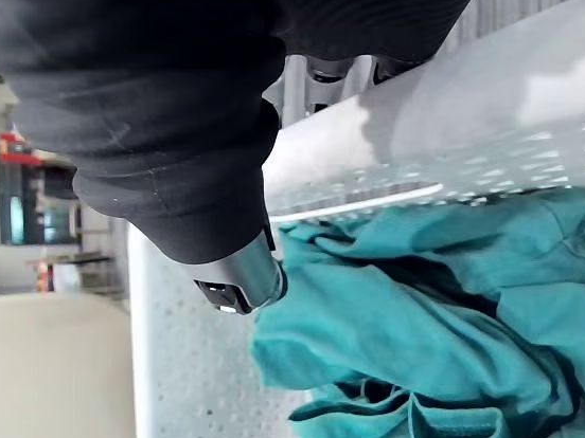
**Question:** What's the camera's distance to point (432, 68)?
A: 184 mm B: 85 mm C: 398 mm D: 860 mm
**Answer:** B

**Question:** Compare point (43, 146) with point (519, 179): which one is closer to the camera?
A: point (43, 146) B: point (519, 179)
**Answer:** A

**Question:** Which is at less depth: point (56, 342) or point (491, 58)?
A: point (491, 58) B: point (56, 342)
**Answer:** A

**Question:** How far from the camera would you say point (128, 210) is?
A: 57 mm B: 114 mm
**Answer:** A

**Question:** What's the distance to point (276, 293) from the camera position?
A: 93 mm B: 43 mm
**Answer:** A

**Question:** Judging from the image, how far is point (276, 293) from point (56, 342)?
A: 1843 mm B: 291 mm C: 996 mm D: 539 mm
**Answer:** B

